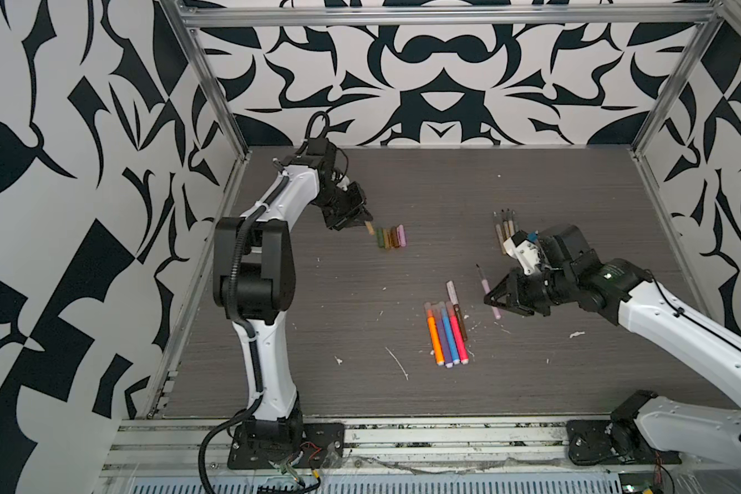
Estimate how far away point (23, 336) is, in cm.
58.8
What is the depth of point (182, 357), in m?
0.875
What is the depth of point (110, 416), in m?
0.754
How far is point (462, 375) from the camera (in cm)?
83.5
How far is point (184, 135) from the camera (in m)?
1.001
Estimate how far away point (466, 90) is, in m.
1.138
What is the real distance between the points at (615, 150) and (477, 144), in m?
0.409
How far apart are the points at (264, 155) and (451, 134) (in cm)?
55.2
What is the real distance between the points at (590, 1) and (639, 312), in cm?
72.0
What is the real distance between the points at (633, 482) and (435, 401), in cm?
36.3
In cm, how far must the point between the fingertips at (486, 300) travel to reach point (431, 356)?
18.2
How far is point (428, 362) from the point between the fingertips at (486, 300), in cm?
19.0
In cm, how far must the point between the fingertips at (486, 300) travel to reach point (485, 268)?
20.0
